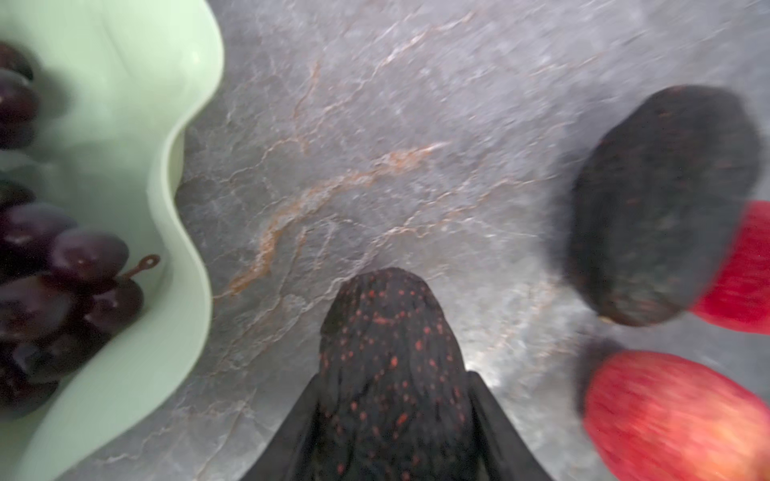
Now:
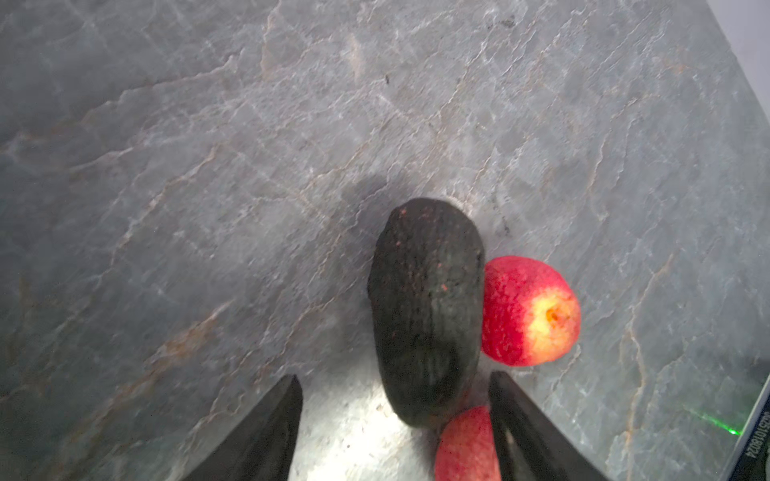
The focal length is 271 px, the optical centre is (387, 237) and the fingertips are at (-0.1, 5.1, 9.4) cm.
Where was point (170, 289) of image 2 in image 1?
[405, 112]
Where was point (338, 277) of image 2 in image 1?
[542, 164]
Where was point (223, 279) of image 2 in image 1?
[446, 123]
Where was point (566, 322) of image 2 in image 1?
out of view
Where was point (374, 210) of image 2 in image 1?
[594, 116]
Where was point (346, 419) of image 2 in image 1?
[510, 295]
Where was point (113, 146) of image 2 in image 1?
out of view
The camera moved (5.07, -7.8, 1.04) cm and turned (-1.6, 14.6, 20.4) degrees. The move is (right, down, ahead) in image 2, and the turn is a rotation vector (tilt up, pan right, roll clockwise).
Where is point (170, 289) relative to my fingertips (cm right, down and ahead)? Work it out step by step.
Same point in image 1: (405, 112)
Lens distortion: small
Corrected for the turn = (405, 112) rotated by (1.6, -14.6, -20.4) degrees = (288, 112)
Parallax in y = 112 - 289 = -177 px
Pixels from centre = 112 - 237 = -125 px
Depth = (focal length * move down - pixels from centre * move ahead) / parallax = (271 * (-7.8) - (-125) * 1.04) / (-177) = (-2113.8 - (-130)) / (-177) = -1983.8 / (-177) = 11.2 cm
Right of the camera ~ -9.1 cm
Down from the camera ~ 2.0 cm
Offset = (right, down, depth) - fingertips = (-9.1, 2.0, 11.2) - (-0.1, 5.1, 9.4) = (-9.0, -3.1, 1.8) cm
Between the fingers? no
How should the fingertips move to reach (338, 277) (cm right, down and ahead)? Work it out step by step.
Same point in image 1: (542, 164)
Lens distortion: small
Corrected for the turn = (542, 164) rotated by (1.6, -14.6, -20.4) degrees = (431, 129)
Parallax in y = 129 - 277 = -148 px
Pixels from centre = 129 - 237 = -108 px
Depth = (focal length * move down - pixels from centre * move ahead) / parallax = (271 * (-7.8) - (-108) * 1.04) / (-148) = (-2113.8 - (-112.32)) / (-148) = -2001.48 / (-148) = 13.5 cm
Right of the camera = (x - centre x) * depth / focal length = (338 - 387) * 13.5 / 271 = -2.4 cm
Down from the camera = (y - centre y) * depth / focal length = (277 - 237) * 13.5 / 271 = 2.0 cm
Offset = (right, down, depth) - fingertips = (-2.4, 2.0, 13.5) - (-0.1, 5.1, 9.4) = (-2.3, -3.1, 4.1) cm
Between the fingers? no
